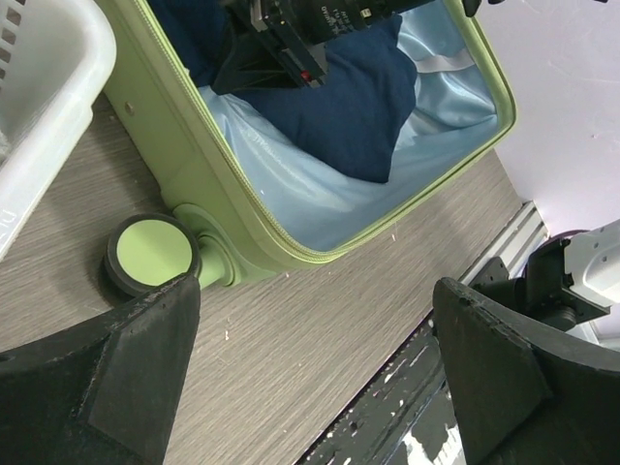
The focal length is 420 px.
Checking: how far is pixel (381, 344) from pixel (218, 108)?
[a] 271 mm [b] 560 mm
[a]
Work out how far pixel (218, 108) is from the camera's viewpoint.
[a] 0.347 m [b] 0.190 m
[a]
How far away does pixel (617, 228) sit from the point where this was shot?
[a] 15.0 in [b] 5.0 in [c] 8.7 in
[a]
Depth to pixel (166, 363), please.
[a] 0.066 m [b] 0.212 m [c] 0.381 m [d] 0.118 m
[d]
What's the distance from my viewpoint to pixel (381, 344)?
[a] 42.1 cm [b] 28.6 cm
[a]
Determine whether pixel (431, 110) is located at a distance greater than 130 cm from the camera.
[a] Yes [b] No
[b]
